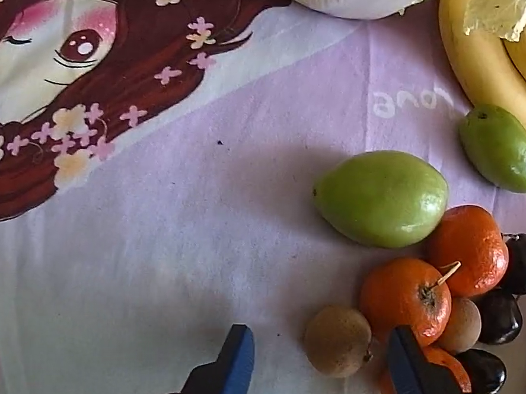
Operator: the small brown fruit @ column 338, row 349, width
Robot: 26 millimeters
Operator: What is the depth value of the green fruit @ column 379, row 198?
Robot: 129 millimeters
